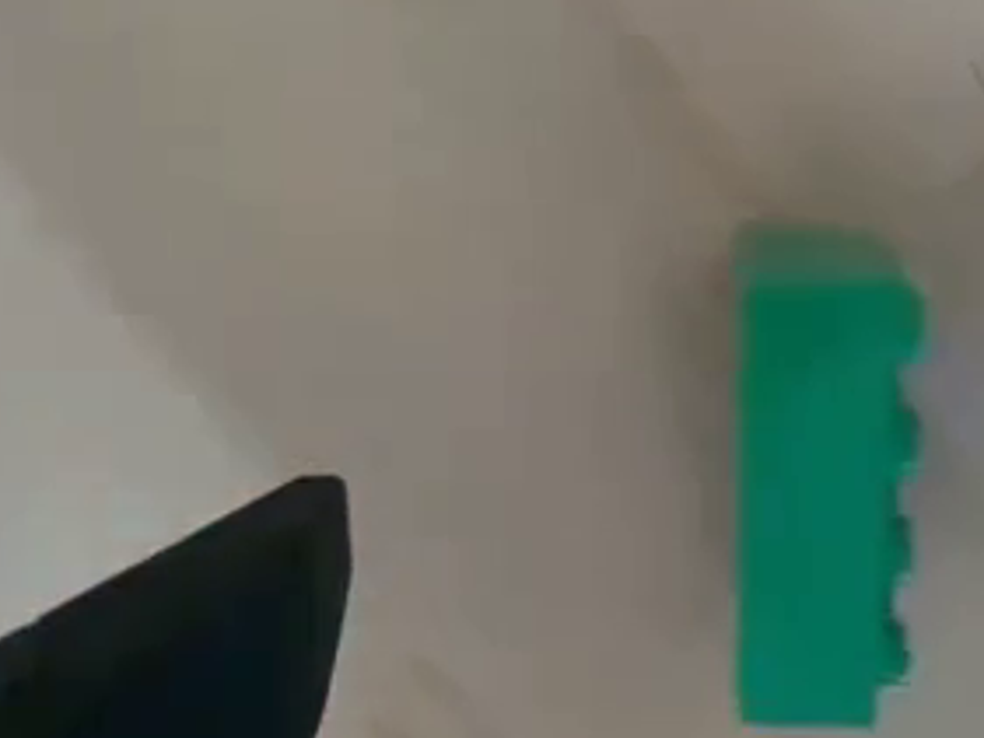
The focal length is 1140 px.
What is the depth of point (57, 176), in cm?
18.0
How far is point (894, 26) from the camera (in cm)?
15.9
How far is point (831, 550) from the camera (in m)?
0.15
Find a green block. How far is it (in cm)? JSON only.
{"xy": [828, 477], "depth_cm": 14.6}
